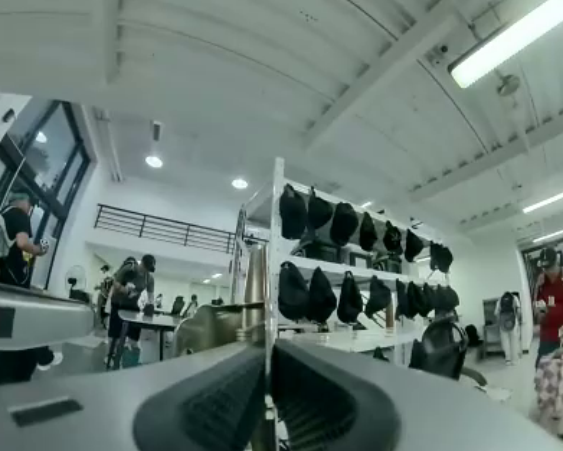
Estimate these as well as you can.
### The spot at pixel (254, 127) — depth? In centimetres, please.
205.3cm

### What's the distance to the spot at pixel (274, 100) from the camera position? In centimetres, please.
184.3cm

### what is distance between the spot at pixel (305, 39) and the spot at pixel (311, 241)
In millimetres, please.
1465mm

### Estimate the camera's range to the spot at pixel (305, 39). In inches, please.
51.7in

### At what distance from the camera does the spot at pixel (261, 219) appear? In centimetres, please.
166.8cm

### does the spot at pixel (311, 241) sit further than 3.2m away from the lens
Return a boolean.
False

